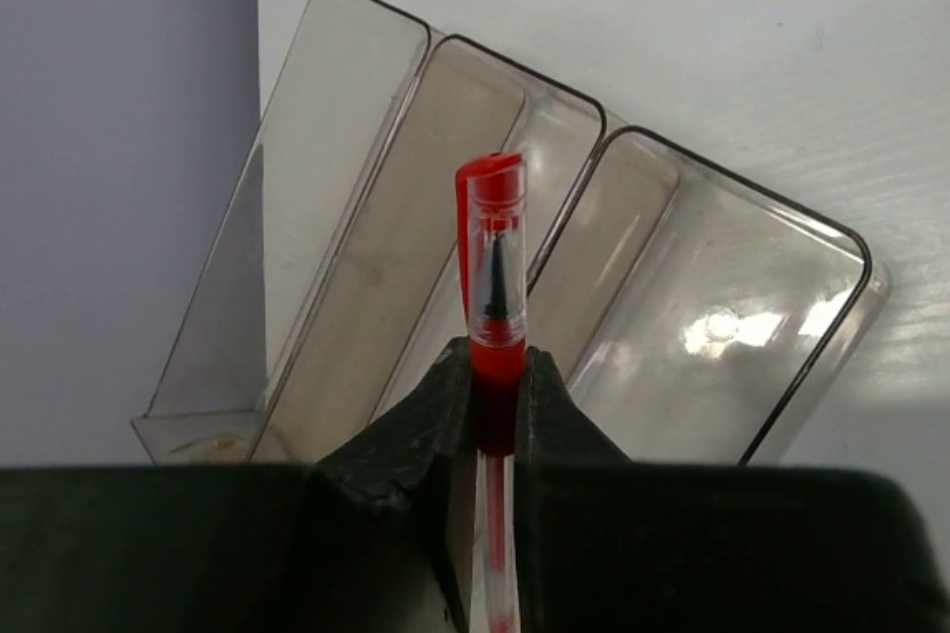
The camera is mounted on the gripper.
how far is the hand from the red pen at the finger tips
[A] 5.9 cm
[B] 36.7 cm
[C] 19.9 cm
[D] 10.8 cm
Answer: A
